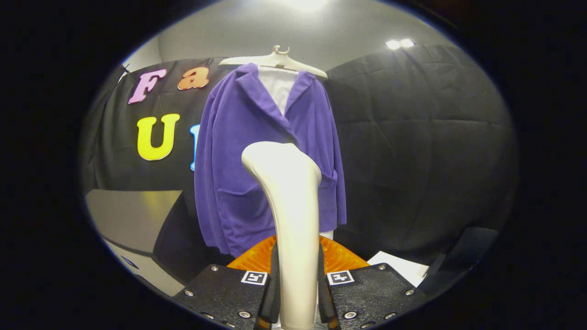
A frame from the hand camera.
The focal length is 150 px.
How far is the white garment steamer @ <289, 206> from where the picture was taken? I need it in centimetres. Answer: approx. 11.6 centimeters
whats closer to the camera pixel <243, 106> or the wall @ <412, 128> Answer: pixel <243, 106>
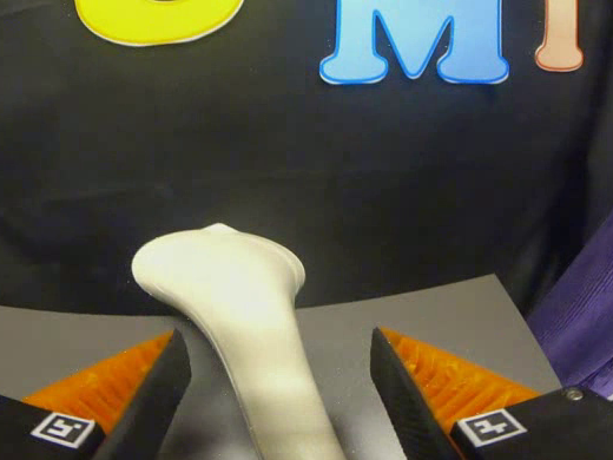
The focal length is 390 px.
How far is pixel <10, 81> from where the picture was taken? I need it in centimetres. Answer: approx. 41.5 centimeters
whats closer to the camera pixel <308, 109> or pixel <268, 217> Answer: pixel <308, 109>
